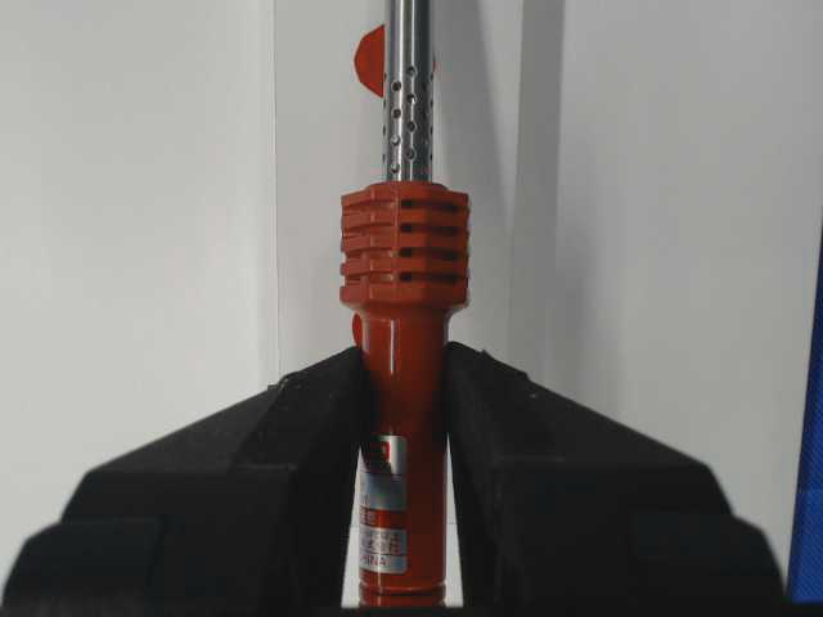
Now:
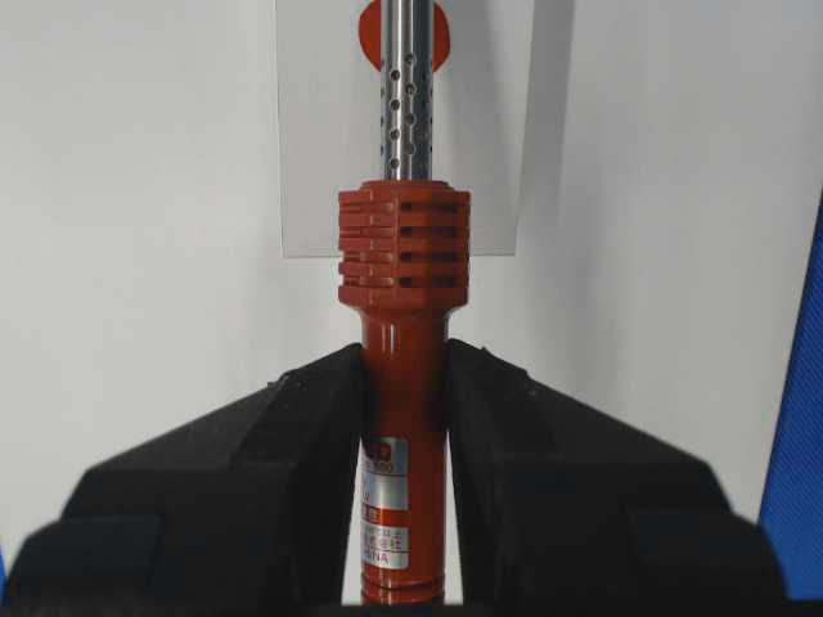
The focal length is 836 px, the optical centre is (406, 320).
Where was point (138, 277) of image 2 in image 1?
hidden
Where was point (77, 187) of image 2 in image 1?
[90, 412]
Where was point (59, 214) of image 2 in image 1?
[73, 437]
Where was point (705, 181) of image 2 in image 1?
[688, 404]
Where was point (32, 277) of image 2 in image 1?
[46, 494]
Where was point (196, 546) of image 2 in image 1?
on the gripper
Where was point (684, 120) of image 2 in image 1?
[665, 348]
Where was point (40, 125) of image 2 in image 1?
[58, 358]
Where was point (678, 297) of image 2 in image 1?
hidden
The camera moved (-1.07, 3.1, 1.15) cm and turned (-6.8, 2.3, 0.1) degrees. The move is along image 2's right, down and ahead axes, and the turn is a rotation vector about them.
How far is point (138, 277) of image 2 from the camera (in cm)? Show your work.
Same point in image 1: hidden, so can't triangulate
Depth by eye ≈ 21.2 cm
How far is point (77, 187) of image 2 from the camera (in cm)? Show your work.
Same point in image 1: (90, 412)
Lens distortion: small
Corrected for the turn = (90, 412) rotated by (6.8, -2.3, -0.1) degrees = (53, 314)
Shift in y = 314 - 187 = 127 px
Pixels from centre = 314 - 320 = -6 px
Depth = (focal length × move down - pixels from centre × move ahead) / shift = (836 × 3.1 - (-6) × 1.15) / 127 = (2591.6 - (-6.9)) / 127 = 2598.5 / 127 = 20.5 cm
